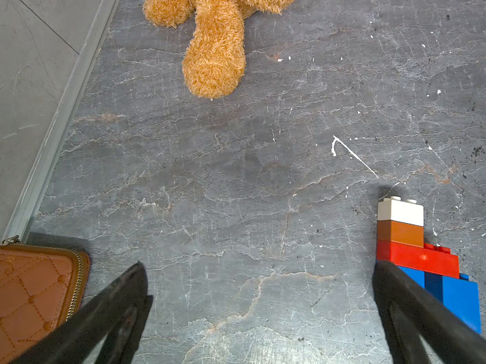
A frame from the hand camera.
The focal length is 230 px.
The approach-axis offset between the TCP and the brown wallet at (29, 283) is 83 millimetres.
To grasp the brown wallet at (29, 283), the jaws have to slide left.
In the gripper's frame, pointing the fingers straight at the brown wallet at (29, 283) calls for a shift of 228 millimetres to the left and 122 millimetres down.
